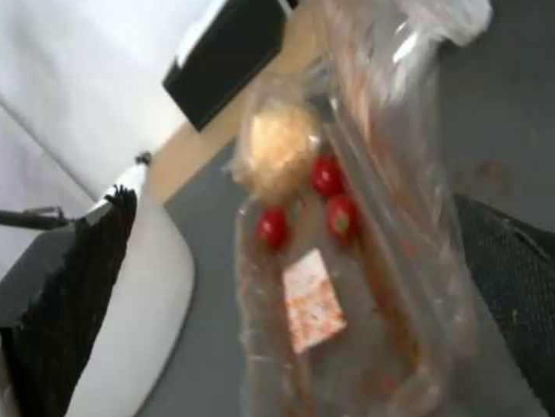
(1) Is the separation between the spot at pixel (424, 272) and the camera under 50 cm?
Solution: yep
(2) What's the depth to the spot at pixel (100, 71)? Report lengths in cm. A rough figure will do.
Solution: It's roughly 83 cm from the lens.
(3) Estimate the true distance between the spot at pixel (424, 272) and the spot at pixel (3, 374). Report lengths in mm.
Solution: Approximately 199 mm.
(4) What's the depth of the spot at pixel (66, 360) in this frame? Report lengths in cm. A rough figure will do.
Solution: I'd estimate 8 cm.
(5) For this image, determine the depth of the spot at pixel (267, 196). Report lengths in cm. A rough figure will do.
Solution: Estimated at 34 cm.
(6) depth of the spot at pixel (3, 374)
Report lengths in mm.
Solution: Approximately 68 mm.
